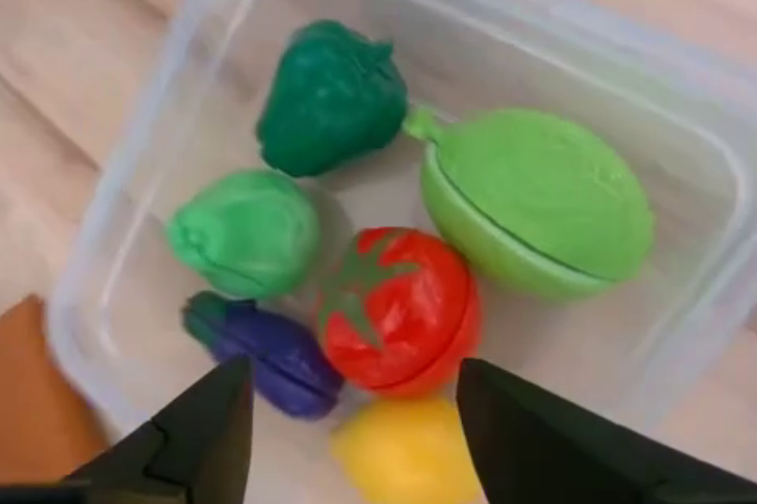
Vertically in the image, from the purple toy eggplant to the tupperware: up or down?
Up.
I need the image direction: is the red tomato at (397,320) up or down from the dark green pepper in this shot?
Down.
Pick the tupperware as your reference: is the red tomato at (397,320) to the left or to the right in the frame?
Left.
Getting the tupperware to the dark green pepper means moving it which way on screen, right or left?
Left.
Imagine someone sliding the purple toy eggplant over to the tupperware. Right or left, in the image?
Right.
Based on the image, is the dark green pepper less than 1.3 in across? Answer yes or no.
No.
